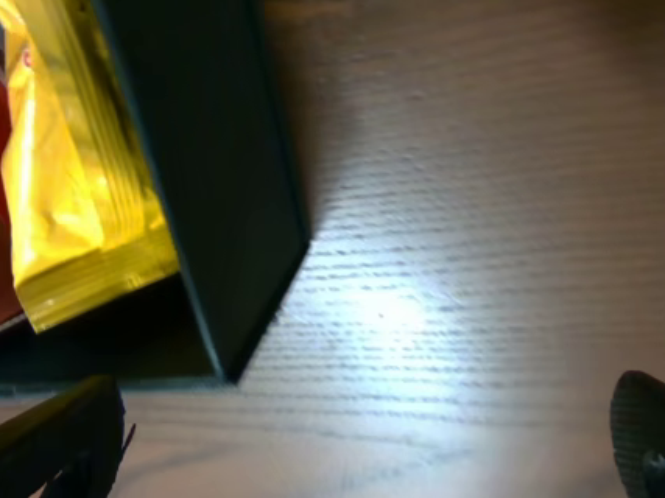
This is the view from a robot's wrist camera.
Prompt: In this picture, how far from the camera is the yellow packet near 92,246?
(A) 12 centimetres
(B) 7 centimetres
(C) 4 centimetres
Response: A

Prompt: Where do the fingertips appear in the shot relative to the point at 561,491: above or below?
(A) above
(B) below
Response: A

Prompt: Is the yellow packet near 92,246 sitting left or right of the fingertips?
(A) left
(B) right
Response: A

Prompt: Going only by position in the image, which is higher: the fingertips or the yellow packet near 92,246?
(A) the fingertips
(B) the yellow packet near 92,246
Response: B

